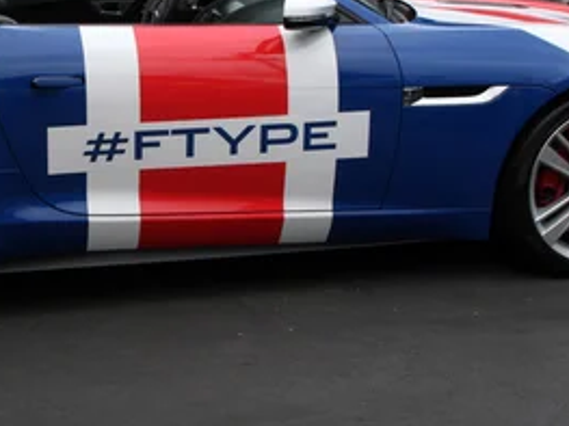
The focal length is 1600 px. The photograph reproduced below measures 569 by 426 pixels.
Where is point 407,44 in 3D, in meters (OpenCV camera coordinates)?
(0.43, -0.58, 5.56)

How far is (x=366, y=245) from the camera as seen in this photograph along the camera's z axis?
18.7 ft

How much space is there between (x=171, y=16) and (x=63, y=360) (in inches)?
61.1

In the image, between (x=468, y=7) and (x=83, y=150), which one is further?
(x=468, y=7)

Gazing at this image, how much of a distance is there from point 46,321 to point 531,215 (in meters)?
1.76

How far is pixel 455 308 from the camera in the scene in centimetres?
546

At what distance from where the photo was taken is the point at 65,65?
16.8 ft

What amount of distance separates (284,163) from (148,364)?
95 centimetres

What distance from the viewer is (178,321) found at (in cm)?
526

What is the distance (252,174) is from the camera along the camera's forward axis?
5.36 metres

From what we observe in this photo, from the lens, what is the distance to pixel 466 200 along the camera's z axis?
5.67 meters

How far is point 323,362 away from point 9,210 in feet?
3.70

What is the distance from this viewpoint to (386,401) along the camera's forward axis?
451 centimetres

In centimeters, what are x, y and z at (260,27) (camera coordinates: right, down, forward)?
(-8, -63, 542)

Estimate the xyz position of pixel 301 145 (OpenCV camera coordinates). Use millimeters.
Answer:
(58, -226, 5398)

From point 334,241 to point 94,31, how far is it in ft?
3.69

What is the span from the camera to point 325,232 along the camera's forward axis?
554cm

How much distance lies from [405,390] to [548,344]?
2.20 ft

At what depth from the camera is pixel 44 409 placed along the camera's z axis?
4392 mm
